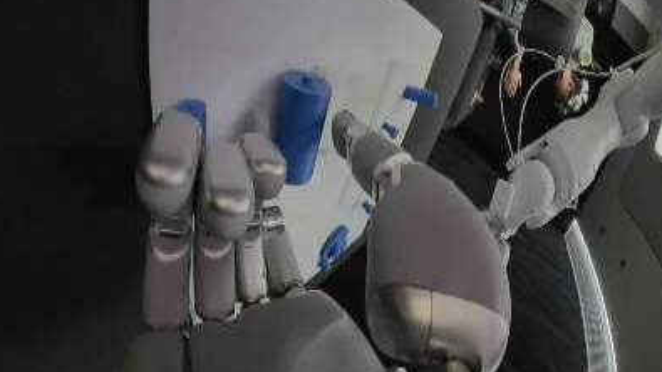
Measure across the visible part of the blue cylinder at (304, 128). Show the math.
True size ≈ 3.0 cm
Edge pixels: (277, 123), (321, 132)
Size in pixels = sqrt((321 - 277)^2 + (132 - 123)^2) = 45 px
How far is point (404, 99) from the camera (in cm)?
29.8
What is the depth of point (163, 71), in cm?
9.1
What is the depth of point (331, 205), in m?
0.293
